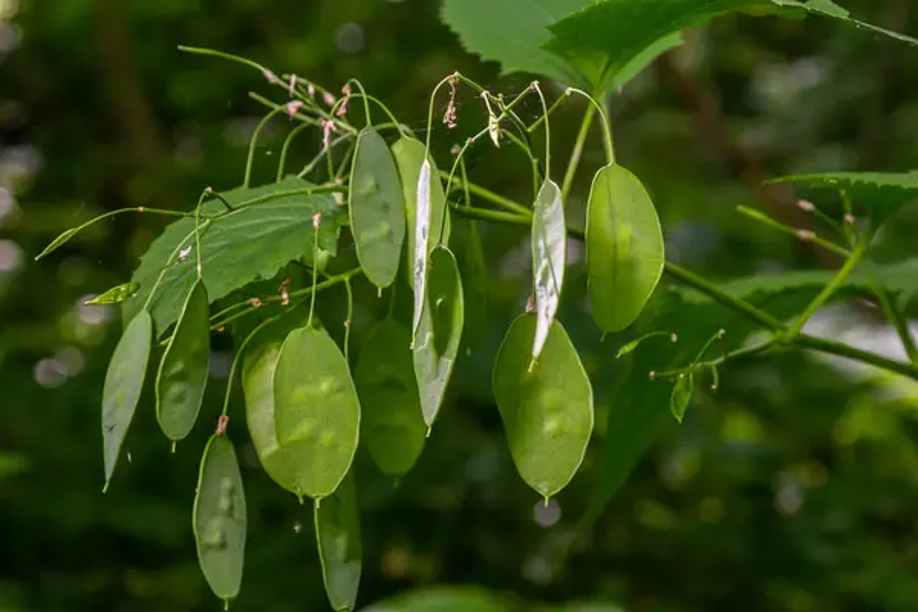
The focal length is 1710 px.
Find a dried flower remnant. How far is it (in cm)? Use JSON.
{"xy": [491, 121], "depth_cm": 50.8}
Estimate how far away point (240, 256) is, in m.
0.546
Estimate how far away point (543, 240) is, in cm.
48.0
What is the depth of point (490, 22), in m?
0.663
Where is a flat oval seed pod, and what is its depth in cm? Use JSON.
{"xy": [548, 259], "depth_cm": 47.6}
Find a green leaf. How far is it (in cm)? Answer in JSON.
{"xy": [236, 245], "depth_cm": 55.2}
